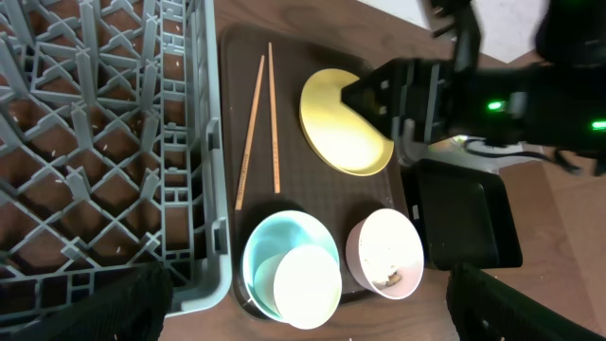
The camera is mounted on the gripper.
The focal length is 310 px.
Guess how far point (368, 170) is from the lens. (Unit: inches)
19.5 in

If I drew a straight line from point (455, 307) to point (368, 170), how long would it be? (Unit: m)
0.410 m

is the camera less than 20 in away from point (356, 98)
Yes

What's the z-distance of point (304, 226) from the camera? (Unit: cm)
37.4 cm

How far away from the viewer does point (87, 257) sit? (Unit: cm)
27.9 cm

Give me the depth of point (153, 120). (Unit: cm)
27.8 cm

